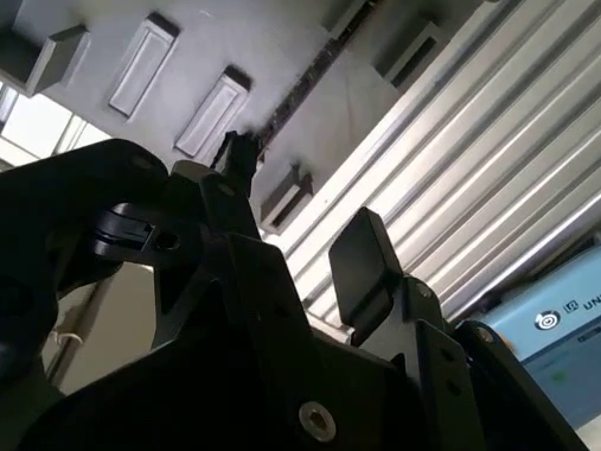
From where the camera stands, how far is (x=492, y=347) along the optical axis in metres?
0.11

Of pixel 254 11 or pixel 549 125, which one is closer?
pixel 254 11

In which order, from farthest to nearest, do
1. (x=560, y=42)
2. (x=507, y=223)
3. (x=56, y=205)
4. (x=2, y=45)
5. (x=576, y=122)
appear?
(x=507, y=223), (x=576, y=122), (x=560, y=42), (x=2, y=45), (x=56, y=205)

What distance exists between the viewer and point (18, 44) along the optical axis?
0.24m

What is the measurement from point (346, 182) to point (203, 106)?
102mm

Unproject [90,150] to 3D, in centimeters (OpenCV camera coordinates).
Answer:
(-4.4, -1.6, 9.7)

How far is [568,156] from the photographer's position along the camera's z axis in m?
0.30

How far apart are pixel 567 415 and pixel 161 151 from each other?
0.37 m

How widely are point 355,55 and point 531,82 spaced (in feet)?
0.35

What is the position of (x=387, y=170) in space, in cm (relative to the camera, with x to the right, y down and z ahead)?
(5.5, -3.5, 29.9)

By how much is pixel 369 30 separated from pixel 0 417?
0.24 m

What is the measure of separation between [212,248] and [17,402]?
1.78 inches

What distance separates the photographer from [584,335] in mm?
343

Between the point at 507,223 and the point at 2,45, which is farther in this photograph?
the point at 507,223

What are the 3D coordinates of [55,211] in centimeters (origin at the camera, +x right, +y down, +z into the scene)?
(-4.5, -0.2, 8.4)

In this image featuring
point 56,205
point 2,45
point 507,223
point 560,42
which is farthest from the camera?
point 507,223

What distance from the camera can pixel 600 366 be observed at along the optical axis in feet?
1.18

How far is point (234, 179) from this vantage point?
0.400 ft

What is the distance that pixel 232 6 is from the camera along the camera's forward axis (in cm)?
23.8

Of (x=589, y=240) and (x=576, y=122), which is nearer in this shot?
(x=576, y=122)

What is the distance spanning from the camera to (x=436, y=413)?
2.96 inches

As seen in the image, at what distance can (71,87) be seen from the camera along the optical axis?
25.5 cm

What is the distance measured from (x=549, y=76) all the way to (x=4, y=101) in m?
0.32
